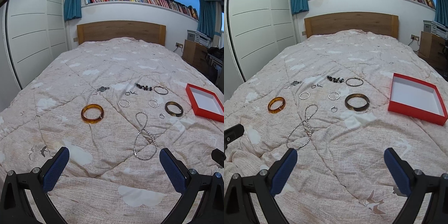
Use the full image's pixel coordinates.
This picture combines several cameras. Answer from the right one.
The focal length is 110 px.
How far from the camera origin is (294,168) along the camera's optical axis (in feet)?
0.709

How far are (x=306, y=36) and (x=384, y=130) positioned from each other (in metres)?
2.142

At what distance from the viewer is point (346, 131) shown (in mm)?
269

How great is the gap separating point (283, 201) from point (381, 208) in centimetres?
19.4

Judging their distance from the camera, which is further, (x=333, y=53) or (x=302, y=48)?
(x=302, y=48)

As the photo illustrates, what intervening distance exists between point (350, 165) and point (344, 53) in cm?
80.9

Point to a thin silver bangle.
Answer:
(354, 82)

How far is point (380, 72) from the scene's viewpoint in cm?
48.8

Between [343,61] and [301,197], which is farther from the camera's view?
[343,61]

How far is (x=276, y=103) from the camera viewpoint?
15.84 inches

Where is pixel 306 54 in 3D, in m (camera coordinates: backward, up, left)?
(-0.849, 0.487, 0.248)

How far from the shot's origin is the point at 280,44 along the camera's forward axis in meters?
1.416

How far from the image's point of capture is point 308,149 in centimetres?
24.7

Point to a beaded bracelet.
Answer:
(336, 79)

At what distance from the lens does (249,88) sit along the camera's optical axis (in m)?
0.528

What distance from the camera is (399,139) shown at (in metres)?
0.229

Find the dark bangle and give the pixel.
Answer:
[357,102]

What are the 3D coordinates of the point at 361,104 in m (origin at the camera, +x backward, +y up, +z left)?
(-0.340, 0.023, -0.078)

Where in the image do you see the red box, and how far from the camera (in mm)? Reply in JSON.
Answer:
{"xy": [416, 100], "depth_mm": 333}

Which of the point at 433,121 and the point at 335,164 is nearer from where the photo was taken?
the point at 335,164

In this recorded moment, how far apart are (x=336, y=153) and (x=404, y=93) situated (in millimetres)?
332
